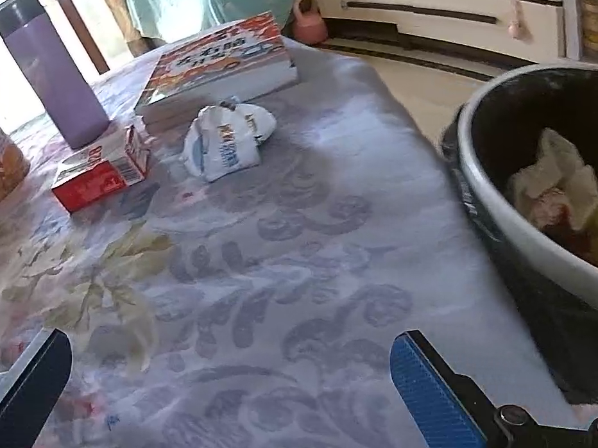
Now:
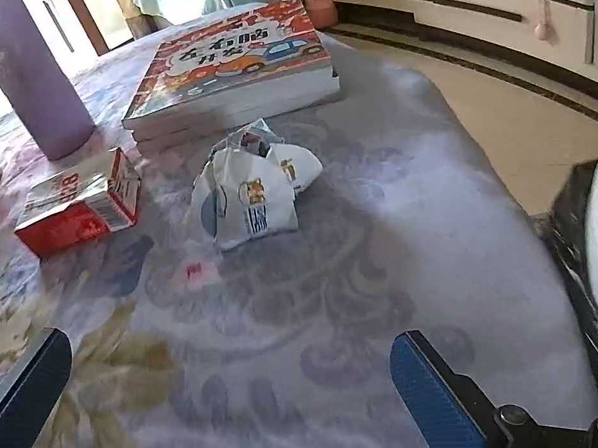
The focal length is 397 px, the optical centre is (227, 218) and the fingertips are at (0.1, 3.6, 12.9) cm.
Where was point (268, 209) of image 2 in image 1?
[237, 146]
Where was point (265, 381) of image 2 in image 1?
[232, 243]
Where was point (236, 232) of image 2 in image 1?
[216, 166]
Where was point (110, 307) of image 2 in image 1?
[127, 226]
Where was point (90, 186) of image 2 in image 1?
[111, 153]
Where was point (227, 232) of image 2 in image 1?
[210, 167]
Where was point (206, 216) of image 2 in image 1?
[196, 157]
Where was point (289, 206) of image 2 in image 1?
[253, 148]
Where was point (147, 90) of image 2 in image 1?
[152, 87]
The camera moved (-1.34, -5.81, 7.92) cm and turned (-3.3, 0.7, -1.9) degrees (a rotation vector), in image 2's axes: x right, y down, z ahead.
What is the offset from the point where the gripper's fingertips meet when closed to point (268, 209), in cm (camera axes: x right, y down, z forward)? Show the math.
In image 1: (237, 146)
Lens distortion: small
With the camera's turn undone = (237, 146) rotated by (3.3, -0.7, 1.9) degrees = (235, 122)
Shift in y = 122 - 209 = -87 px
Pixels from centre = 122 - 218 = -96 px
Depth = (focal length * move down - pixels from centre * move ahead) / shift = (397 * (-5.81) - (-96) * 7.92) / (-87) = (-2306.57 - (-760.32)) / (-87) = -1546.25 / (-87) = 17.8 cm
Right of the camera = (x - centre x) * depth / focal length = (268 - 227) * 17.8 / 397 = 1.8 cm
Down from the camera = (y - centre y) * depth / focal length = (209 - 218) * 17.8 / 397 = -0.4 cm
Offset = (right, down, depth) - fingertips = (1.8, -0.4, 17.8) - (0.1, 3.6, 12.9) = (1.7, -4.0, 4.9) cm
Between the fingers? no
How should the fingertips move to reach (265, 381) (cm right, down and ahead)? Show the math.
In image 1: (232, 243)
Lens distortion: small
With the camera's turn undone = (232, 243) rotated by (3.3, -0.7, 1.9) degrees = (227, 220)
Shift in y = 220 - 381 = -161 px
Pixels from centre = 220 - 218 = 2 px
Depth = (focal length * move down - pixels from centre * move ahead) / shift = (397 * (-5.81) - 2 * 7.92) / (-161) = (-2306.57 - 15.84) / (-161) = -2322.41 / (-161) = 14.4 cm
Right of the camera: about 1.5 cm
Down from the camera: about 6.3 cm
Offset = (right, down, depth) - fingertips = (1.5, 6.3, 14.4) - (0.1, 3.6, 12.9) = (1.4, 2.7, 1.5) cm
Between the fingers? no
